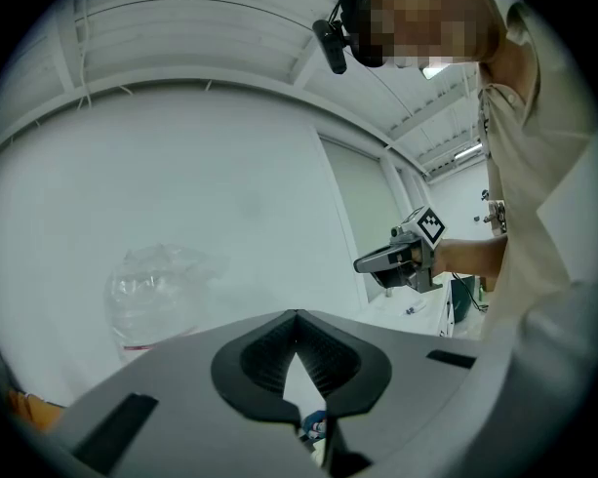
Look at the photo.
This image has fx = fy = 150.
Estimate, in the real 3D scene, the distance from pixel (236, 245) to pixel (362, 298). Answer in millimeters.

Around 883 mm

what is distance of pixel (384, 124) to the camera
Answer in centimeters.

Around 146.4 cm

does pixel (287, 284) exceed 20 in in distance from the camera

Yes

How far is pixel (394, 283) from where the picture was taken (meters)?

Around 0.275 m

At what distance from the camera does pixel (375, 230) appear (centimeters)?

Around 134.9 cm

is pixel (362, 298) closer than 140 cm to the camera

Yes

